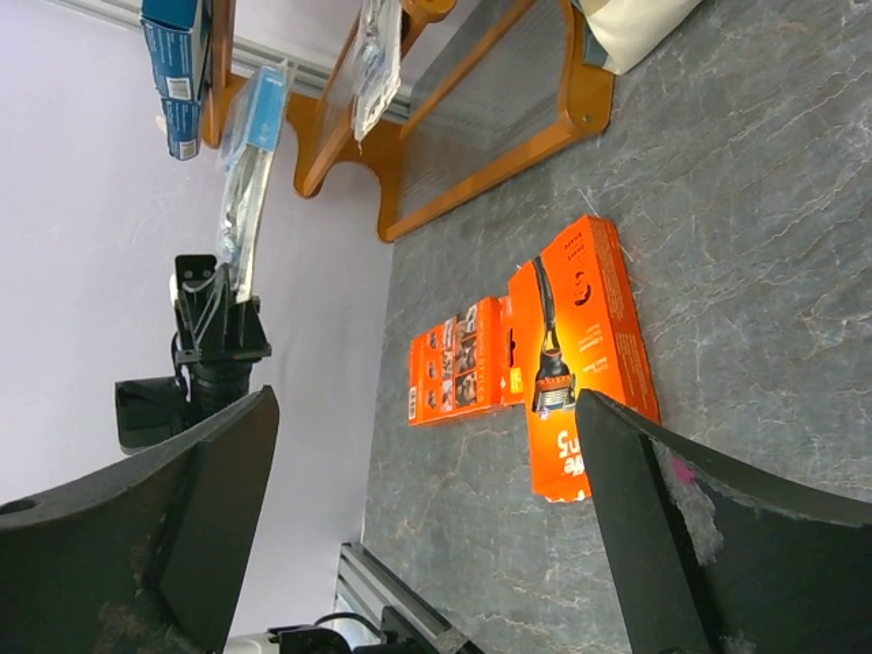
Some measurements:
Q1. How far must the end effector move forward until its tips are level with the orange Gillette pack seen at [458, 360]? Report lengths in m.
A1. 0.225

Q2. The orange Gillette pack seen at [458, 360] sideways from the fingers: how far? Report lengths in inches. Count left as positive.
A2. -1.1

